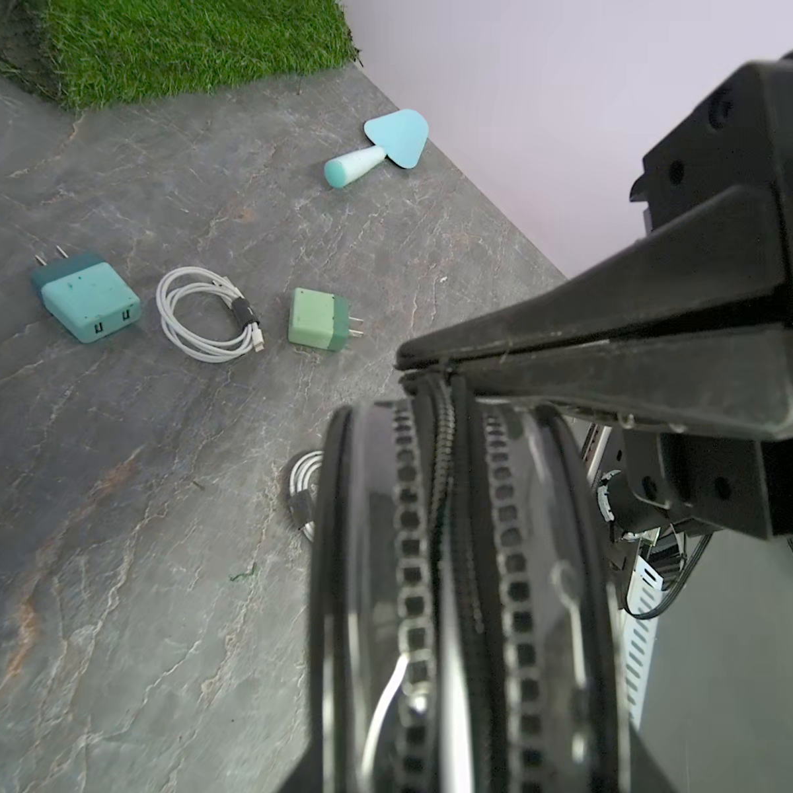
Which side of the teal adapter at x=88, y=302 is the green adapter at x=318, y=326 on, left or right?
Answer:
right
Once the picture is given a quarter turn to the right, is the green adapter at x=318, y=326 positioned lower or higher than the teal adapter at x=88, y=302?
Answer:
lower
